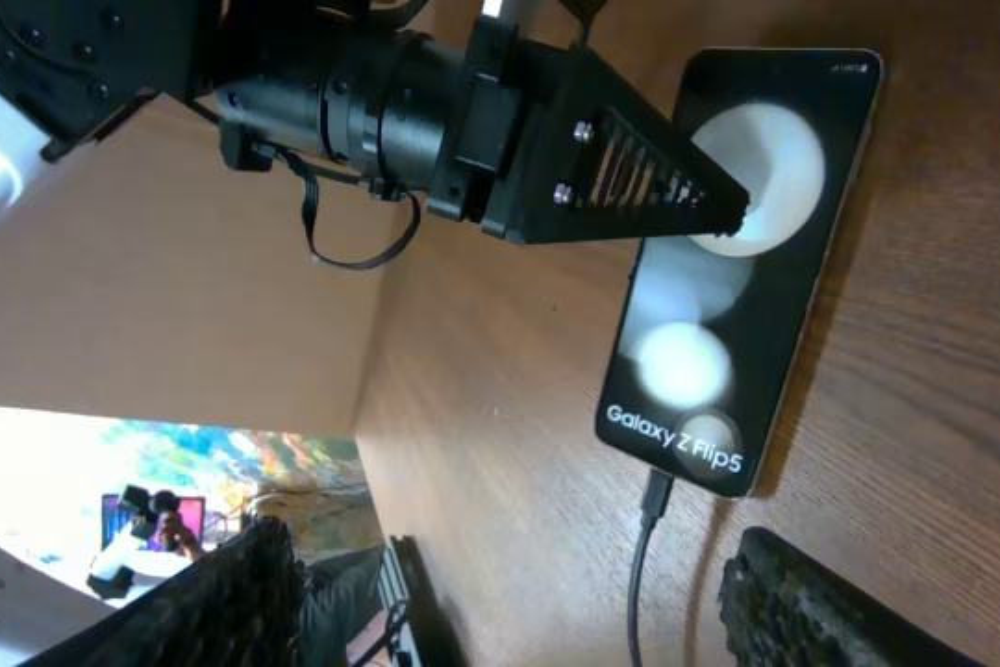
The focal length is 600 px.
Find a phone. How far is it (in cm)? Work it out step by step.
Pixel: (773, 102)
Edges: (674, 473), (789, 51)
Span in the image = sqrt((789 - 674)^2 + (473 - 51)^2) = 437 px
True span ≈ 17.2 cm
Distance from the camera = focal length * true span / span in the image = 600 * 17.2 / 437 = 23.6 cm
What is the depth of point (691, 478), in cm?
24.7
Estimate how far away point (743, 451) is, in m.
0.229
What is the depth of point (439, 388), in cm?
57.1
